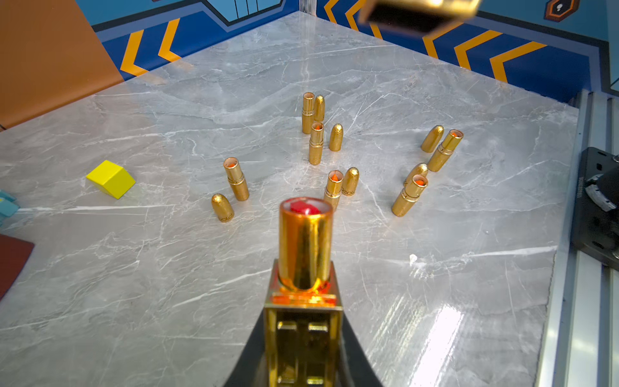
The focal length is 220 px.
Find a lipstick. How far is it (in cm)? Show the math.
Pixel: (305, 247)
Opposite edges: (267, 292), (338, 292)
Size in pixels = 338 - 267 = 71 px
Physical size ≈ 2.3 cm
Depth = focal length * physical size / size in pixels = 220 * 2.3 / 71 = 7.1 cm
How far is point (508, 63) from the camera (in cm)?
49.0
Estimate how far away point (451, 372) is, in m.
0.186
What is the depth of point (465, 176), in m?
0.309
